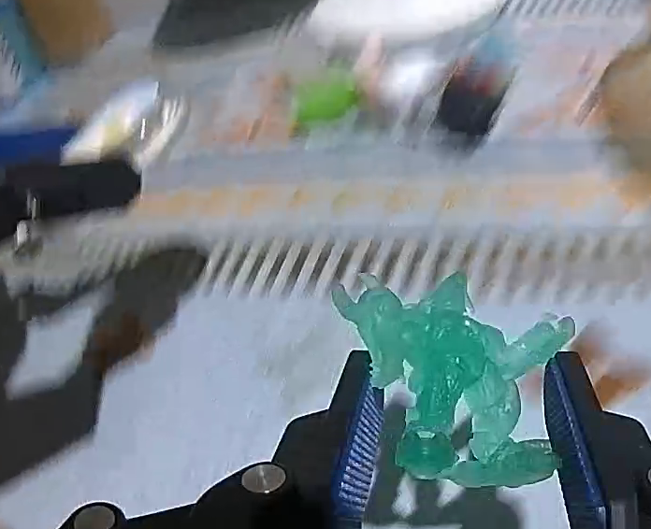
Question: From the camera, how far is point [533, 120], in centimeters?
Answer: Approximately 28.4 centimeters.

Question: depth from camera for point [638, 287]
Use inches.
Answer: Point [638, 287] sits about 7.6 inches away.

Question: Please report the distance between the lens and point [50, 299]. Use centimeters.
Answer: Looks like 30.1 centimeters.

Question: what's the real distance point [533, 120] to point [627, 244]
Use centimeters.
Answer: Somewhere around 10.4 centimeters.

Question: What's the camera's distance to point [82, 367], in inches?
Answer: 10.0 inches, roughly.

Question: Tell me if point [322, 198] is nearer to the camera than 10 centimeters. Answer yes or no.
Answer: No.

